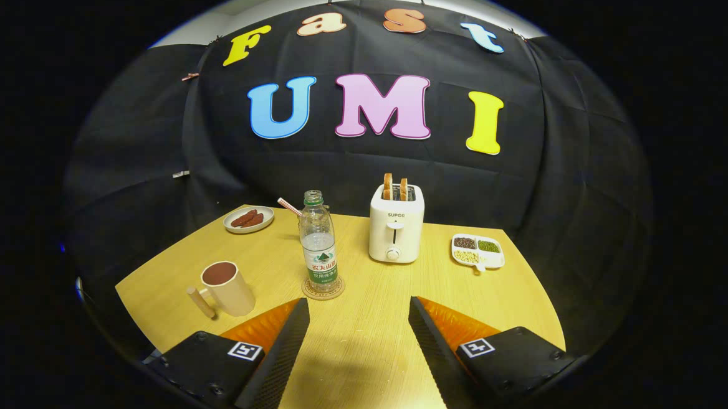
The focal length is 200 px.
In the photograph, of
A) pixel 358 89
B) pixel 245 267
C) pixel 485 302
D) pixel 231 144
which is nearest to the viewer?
pixel 485 302

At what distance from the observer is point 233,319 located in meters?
0.259

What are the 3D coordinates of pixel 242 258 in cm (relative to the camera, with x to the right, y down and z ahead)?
(-33.4, 16.3, 47.0)

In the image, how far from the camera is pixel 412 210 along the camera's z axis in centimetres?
40.4

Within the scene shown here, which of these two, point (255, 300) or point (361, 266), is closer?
point (255, 300)

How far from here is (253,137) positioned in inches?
30.75

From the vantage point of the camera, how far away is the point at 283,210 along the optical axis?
818mm

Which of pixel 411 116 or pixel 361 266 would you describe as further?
pixel 411 116

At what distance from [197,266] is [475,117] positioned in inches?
41.29

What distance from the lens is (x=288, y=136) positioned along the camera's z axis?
0.754m

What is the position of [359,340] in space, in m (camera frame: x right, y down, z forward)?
(-0.005, 0.240, 0.250)

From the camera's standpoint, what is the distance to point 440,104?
60.5 centimetres

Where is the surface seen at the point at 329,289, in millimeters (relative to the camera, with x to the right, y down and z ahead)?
(-66, 185, 353)

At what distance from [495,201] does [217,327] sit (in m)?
0.953

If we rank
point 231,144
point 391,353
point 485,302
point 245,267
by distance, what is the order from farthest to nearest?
point 231,144, point 245,267, point 485,302, point 391,353

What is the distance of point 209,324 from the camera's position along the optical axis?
0.764 ft

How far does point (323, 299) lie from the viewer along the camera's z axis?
339 millimetres

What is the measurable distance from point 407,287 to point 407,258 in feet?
0.286

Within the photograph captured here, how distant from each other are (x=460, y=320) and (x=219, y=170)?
46.21 inches

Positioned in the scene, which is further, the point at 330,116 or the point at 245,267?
the point at 330,116

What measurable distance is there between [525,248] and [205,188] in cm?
166.3

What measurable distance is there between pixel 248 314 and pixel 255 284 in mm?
96

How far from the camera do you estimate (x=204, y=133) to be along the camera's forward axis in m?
0.803
